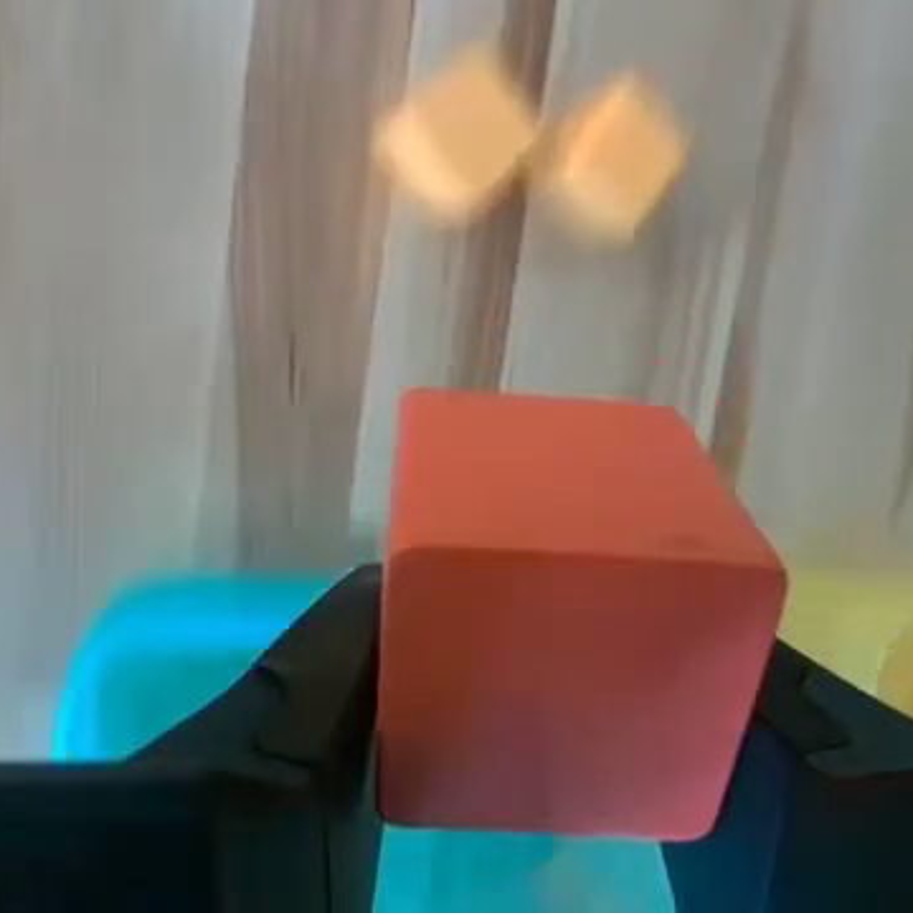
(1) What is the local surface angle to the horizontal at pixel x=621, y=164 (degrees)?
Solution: roughly 2 deg
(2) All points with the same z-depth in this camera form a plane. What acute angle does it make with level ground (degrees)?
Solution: roughly 26 deg
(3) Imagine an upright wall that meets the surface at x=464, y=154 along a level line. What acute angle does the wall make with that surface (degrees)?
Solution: roughly 83 deg
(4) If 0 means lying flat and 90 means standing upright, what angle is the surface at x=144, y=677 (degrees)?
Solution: roughly 12 deg
